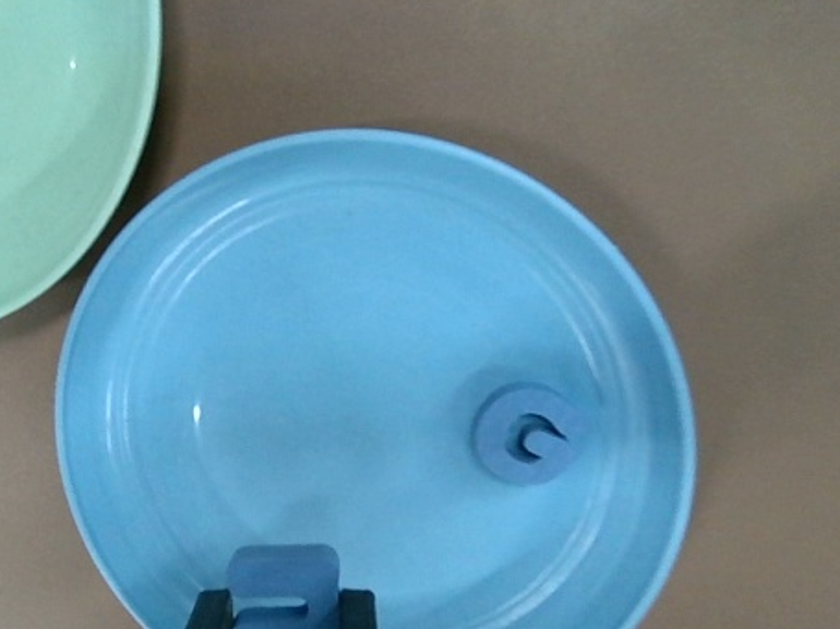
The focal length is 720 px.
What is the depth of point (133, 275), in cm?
22.6
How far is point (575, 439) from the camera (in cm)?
22.2
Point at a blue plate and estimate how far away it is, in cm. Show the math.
Location: (294, 340)
Edges: (62, 352), (692, 461)
Size in the image = √((692 − 62)² + (461 − 352)²) = 639 px
True size ≈ 19.3 cm
Distance = focal length × true size ÷ size in the image = 720 × 19.3 ÷ 639 = 21.7 cm
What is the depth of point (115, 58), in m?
0.220
